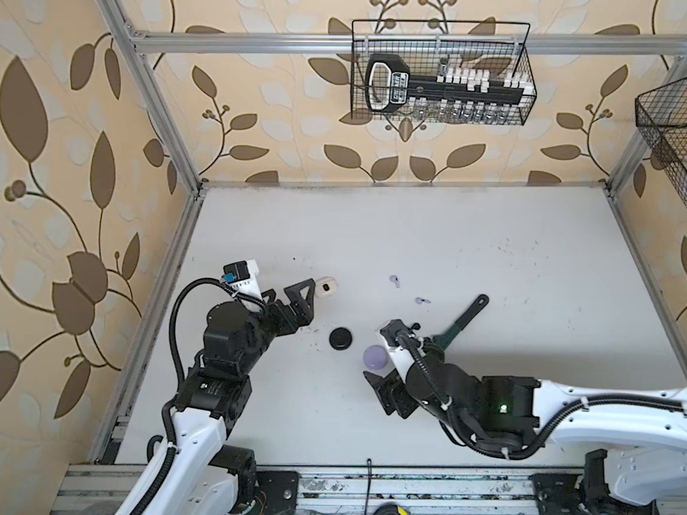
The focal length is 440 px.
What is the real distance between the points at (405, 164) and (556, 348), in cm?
59.6
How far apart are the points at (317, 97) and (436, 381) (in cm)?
72.9
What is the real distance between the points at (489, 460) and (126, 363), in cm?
77.1
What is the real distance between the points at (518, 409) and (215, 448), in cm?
38.0
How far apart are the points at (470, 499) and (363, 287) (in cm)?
46.5
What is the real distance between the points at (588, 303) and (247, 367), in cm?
75.0
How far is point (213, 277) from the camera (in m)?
0.700
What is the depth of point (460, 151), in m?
1.176
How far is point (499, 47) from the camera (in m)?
0.922
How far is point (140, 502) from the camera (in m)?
0.459
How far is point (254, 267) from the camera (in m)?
0.719
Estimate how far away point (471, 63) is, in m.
0.954
